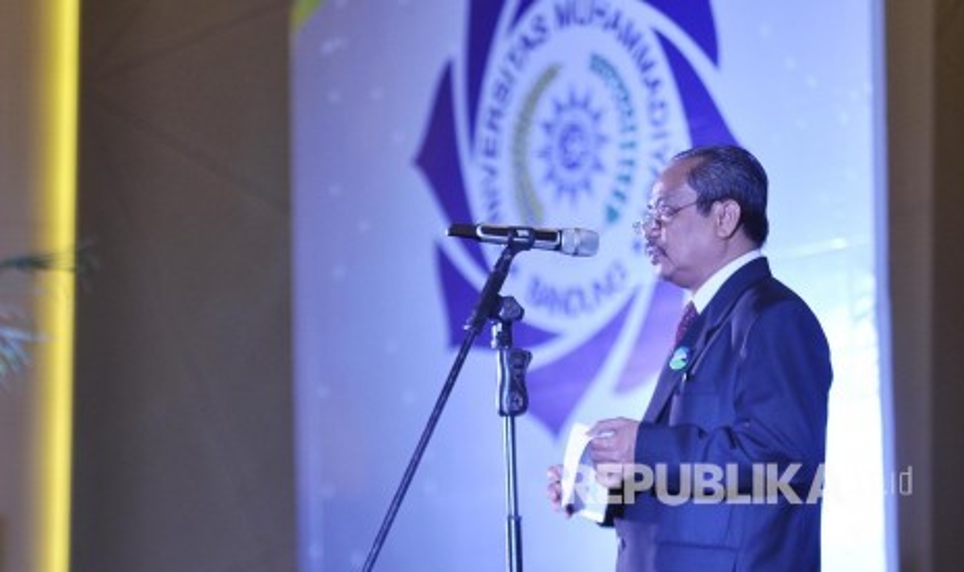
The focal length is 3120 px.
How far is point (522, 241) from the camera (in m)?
5.95
